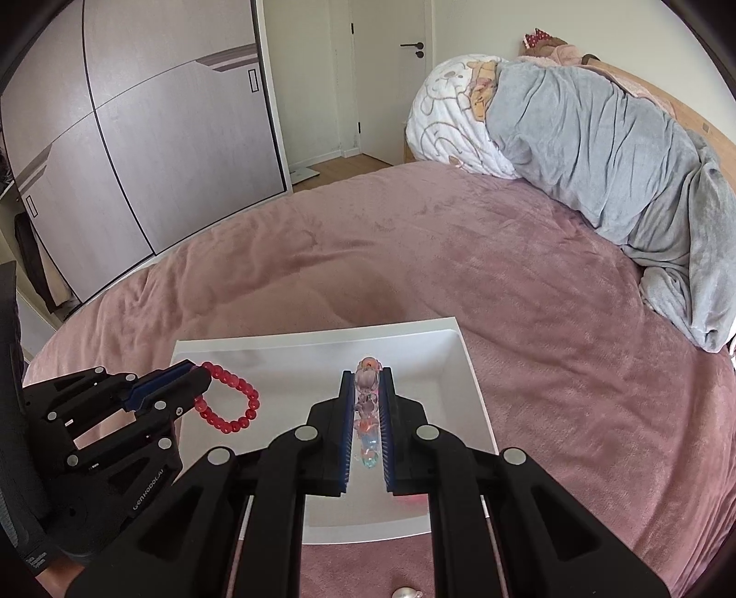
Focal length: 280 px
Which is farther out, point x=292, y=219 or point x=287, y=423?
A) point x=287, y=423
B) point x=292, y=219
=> B
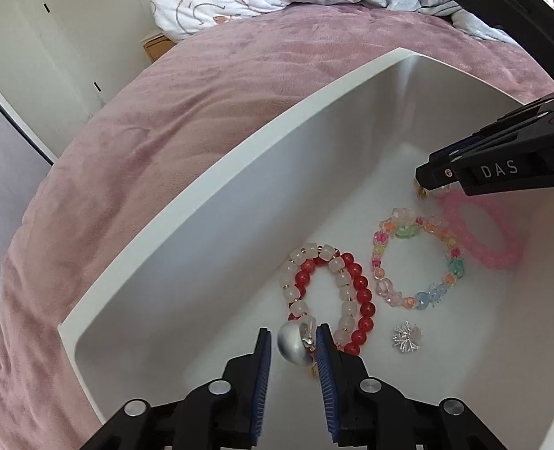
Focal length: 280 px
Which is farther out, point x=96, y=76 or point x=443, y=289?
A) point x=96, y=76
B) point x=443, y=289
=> A
